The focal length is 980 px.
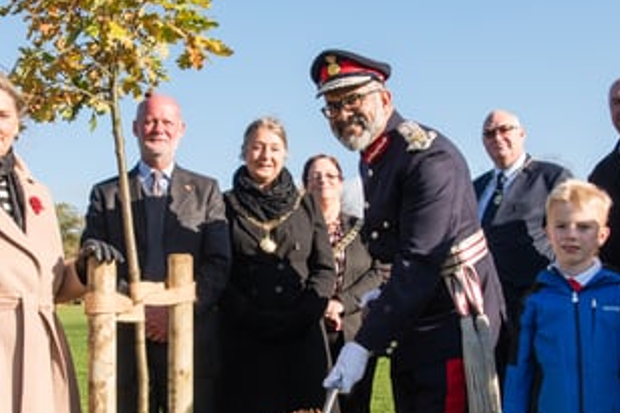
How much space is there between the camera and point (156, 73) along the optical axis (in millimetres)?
4052

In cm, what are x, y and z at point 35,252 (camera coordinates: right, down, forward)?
(-119, 20, 418)

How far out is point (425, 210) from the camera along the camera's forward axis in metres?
4.36

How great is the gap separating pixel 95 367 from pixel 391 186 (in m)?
1.57

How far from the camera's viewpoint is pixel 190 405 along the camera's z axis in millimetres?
4492

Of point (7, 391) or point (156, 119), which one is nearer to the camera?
point (7, 391)

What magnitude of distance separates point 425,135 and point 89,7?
164 cm

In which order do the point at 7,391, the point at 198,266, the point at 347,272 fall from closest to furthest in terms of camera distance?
the point at 7,391, the point at 198,266, the point at 347,272

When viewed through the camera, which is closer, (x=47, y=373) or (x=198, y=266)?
(x=47, y=373)

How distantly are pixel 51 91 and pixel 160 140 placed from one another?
167cm

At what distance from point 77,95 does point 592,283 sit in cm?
234

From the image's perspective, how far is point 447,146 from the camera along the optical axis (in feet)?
14.9

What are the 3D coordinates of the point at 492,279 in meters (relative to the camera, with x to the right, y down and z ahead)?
(0.86, 0.34, 4.65)

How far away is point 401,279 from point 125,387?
6.38 ft

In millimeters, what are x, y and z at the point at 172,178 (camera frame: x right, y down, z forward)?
(-806, -163, 5674)

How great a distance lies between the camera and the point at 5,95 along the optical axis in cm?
425

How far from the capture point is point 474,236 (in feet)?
14.8

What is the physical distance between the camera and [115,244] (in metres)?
5.61

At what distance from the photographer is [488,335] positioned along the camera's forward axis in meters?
4.34

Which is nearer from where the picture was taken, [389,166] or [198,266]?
[389,166]

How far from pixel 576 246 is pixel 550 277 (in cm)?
18

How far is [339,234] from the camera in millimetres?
7098

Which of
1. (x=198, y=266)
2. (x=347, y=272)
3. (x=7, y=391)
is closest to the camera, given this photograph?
(x=7, y=391)
